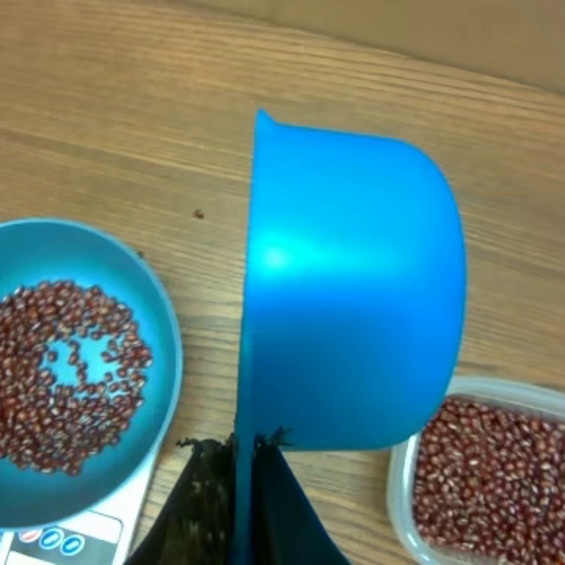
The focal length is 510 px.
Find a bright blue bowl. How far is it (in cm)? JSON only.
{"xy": [22, 251], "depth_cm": 31.2}
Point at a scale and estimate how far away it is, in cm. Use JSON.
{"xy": [88, 540], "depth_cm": 32.6}
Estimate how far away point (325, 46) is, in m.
0.45
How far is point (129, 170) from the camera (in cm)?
41.3
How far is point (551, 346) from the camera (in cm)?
38.7
